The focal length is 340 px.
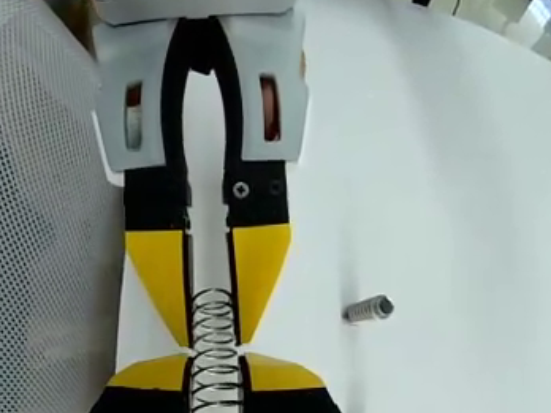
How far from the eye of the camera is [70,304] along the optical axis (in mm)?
223

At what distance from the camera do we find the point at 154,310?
22.5 centimetres

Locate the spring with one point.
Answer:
(217,369)

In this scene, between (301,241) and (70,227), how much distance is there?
7.31 inches

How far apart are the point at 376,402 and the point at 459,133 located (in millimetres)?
304

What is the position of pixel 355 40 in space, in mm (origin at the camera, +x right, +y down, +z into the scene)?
(112, -211, 389)

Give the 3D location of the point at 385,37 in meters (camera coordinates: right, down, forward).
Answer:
(0.163, -0.230, 0.407)

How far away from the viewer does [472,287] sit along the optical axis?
0.277m

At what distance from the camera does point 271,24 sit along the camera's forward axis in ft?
0.352

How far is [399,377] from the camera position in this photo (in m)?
0.233

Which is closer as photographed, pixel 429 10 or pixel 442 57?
pixel 442 57

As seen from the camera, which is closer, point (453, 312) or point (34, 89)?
point (34, 89)

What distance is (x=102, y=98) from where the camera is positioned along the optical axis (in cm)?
10.2

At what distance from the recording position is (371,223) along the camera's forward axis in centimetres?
28.3

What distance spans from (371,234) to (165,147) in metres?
0.213

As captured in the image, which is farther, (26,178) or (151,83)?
(26,178)

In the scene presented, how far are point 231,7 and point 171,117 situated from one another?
4.5 centimetres

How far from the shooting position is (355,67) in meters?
0.365
